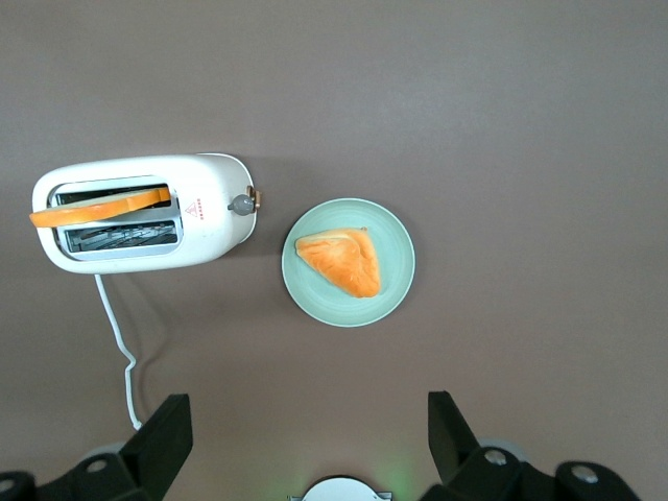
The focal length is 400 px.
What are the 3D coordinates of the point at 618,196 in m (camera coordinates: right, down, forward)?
(0.424, -0.083, 0.603)

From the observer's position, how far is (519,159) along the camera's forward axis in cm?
59.2

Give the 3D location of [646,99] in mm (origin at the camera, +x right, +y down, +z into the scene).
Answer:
(444, -219, 574)

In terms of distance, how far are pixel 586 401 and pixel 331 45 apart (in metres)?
0.704

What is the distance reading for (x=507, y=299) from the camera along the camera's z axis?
0.639 meters

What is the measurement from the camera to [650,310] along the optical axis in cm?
64.2

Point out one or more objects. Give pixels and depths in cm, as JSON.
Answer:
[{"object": "toaster button", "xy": [242, 204], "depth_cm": 46.2}]

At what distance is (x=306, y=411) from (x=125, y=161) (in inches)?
18.86

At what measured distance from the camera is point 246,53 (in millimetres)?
563

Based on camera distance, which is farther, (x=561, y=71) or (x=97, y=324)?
(x=97, y=324)

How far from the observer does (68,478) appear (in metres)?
0.091

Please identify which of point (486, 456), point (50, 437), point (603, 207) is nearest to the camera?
point (486, 456)

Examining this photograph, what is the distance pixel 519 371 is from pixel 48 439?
0.818 m

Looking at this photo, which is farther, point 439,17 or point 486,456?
point 439,17

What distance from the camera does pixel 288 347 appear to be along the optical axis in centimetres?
65.8

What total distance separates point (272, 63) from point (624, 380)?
757 mm

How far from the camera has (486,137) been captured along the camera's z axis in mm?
586

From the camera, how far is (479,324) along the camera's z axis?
648mm
